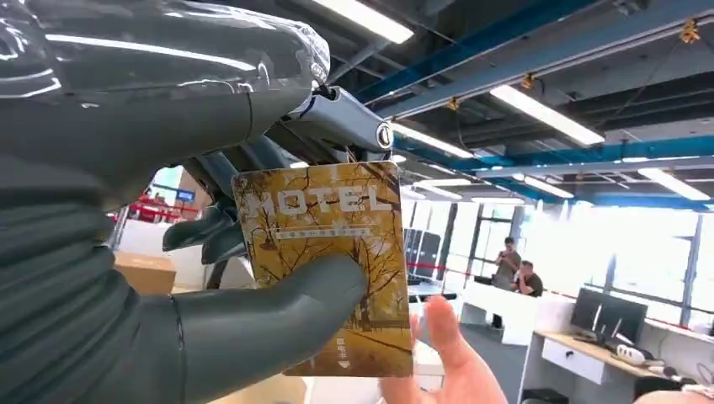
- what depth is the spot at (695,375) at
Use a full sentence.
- The range from the camera to the spot at (695,375) is 5.5 feet.
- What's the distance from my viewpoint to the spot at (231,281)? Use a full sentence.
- The distance between the lens and the spot at (231,281) is 4.1 feet.
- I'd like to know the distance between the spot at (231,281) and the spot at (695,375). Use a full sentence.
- The real-world distance between the spot at (231,281) and the spot at (695,375) is approximately 7.0 feet.
